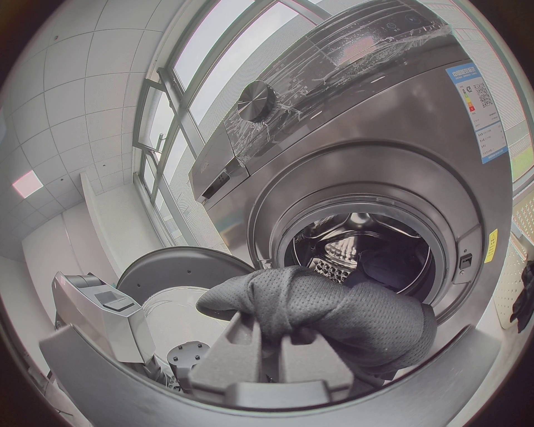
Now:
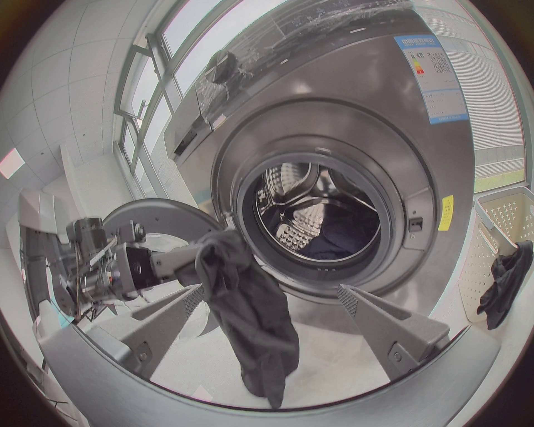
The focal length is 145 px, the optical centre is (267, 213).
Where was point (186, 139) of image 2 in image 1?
[217, 182]
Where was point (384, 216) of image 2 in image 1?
[439, 258]
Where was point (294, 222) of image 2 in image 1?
[326, 255]
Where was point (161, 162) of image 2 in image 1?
[179, 192]
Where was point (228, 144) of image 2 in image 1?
[268, 190]
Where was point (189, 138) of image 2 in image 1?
[220, 181]
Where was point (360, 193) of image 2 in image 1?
[395, 221]
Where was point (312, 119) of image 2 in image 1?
[371, 165]
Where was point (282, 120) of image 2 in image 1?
[335, 166]
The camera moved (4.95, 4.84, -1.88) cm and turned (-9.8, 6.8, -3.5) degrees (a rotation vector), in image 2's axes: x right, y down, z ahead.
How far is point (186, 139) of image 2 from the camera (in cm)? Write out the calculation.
Same point in image 1: (217, 182)
Lens distortion: too large to triangulate
Depth by eye ≈ 27.7 cm
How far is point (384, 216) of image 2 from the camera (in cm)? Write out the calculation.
Same point in image 1: (439, 258)
Lens distortion: too large to triangulate
Depth by eye ≈ 17.2 cm
